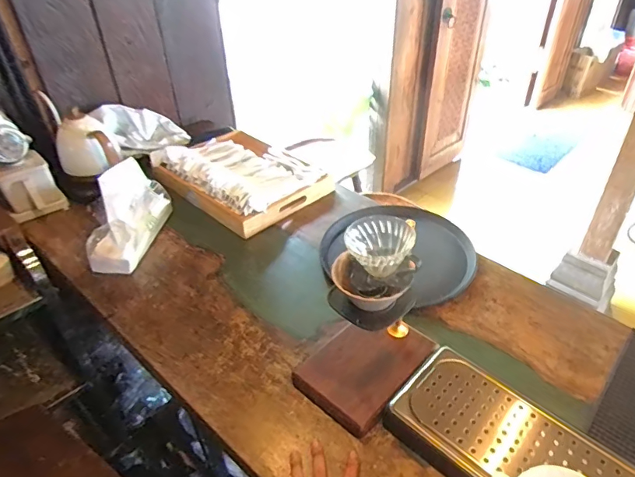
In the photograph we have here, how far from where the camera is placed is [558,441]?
61.2 cm

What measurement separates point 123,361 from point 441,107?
225.3cm

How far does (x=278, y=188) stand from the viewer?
116.3 centimetres

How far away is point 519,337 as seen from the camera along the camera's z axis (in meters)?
0.813

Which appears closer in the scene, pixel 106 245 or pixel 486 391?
pixel 486 391

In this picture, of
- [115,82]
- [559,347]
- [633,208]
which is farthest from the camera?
[633,208]

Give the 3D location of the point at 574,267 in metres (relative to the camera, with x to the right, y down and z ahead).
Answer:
(1.095, 0.125, 1.771)

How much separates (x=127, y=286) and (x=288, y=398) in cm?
46.8

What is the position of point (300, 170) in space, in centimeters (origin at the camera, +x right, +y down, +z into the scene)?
(-4.1, -18.7, 125.5)

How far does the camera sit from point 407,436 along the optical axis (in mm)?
673

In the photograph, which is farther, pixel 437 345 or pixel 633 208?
pixel 633 208

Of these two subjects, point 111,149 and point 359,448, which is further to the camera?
point 111,149

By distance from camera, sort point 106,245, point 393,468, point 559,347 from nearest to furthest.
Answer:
point 393,468, point 559,347, point 106,245

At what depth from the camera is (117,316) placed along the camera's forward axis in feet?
3.145

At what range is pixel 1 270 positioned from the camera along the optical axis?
1186 mm

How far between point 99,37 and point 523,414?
1444 millimetres

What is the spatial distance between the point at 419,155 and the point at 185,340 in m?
2.286

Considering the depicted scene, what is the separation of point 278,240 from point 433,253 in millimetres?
391

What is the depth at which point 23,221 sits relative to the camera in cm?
124.9

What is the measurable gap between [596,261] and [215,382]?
1.624 m

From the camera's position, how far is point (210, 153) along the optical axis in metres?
1.344

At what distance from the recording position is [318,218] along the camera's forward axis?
117.6 cm

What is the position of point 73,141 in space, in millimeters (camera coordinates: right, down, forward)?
(-645, -259, 1313)
